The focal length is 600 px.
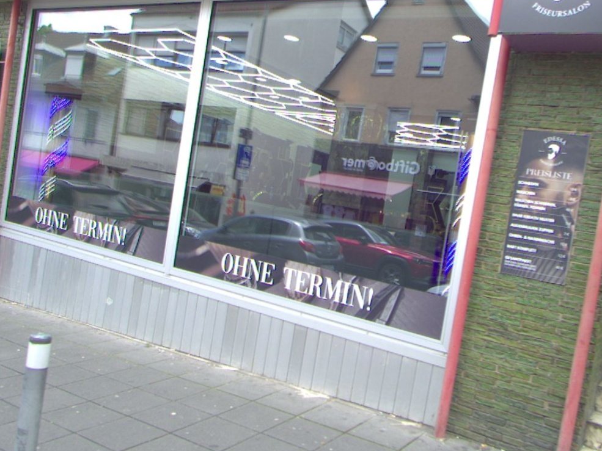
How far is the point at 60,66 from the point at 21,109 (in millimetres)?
810

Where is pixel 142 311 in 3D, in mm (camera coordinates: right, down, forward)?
(-1546, 816, 5975)

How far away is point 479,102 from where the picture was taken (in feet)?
13.3

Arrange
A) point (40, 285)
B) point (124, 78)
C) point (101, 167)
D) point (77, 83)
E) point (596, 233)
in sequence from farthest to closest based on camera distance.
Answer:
point (101, 167)
point (124, 78)
point (77, 83)
point (40, 285)
point (596, 233)

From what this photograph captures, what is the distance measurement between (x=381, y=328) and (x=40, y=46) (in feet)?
18.3

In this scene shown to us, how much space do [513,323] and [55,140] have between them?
582 centimetres

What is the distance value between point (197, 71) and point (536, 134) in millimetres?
3191

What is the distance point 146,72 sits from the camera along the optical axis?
397 inches

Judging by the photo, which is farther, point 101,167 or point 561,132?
point 101,167

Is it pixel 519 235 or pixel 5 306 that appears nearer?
pixel 519 235

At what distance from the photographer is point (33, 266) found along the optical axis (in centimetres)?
700

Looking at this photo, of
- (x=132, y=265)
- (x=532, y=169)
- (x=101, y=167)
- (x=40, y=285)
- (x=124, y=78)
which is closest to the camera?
(x=532, y=169)

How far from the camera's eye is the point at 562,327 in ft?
12.4

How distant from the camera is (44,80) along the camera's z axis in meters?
7.60

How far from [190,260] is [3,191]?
3081mm

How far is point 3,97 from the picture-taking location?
7307 millimetres

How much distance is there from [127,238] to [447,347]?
11.3 feet

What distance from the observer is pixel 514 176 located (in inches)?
157

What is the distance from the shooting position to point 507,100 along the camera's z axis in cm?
402

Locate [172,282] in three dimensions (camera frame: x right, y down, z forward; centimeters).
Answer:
(-121, 52, 578)

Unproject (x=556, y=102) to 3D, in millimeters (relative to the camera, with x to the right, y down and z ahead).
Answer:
(1672, -772, 3870)

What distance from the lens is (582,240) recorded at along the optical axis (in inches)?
147

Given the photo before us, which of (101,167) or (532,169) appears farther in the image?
(101,167)
